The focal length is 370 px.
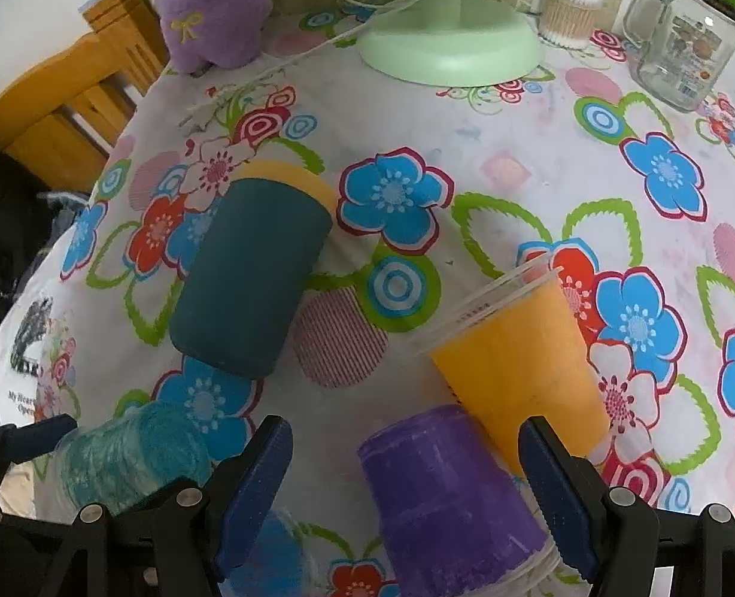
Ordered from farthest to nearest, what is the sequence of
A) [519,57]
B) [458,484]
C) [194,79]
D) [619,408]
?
[194,79], [519,57], [619,408], [458,484]

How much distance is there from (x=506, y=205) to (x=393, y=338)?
11.1 cm

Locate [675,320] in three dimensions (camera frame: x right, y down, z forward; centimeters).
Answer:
(19.3, 1.0, 17.2)

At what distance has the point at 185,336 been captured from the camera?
0.167 meters

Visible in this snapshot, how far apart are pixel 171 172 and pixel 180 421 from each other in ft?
0.725

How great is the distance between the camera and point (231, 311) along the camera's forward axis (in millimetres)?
167

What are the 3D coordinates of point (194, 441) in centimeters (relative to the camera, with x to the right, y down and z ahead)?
(-9.1, 7.1, 16.5)

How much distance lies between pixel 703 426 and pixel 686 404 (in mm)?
22

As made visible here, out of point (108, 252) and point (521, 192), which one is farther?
point (108, 252)

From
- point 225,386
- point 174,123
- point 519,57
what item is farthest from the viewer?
point 174,123

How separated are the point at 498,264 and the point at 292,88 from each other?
0.239 meters

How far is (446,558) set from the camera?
102mm

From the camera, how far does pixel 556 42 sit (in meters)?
0.271

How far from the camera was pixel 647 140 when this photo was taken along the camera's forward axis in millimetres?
219

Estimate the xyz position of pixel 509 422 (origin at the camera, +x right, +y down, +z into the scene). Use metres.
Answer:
(0.055, 0.048, 0.130)

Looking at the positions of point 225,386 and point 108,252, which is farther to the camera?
point 108,252

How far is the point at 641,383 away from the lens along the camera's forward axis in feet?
0.543

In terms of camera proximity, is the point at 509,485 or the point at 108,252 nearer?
the point at 509,485

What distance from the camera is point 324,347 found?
0.671 feet

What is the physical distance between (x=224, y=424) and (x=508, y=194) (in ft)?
0.741

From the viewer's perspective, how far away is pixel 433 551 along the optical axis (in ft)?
0.349

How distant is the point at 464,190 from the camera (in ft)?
0.735

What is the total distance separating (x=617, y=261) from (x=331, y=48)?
317mm
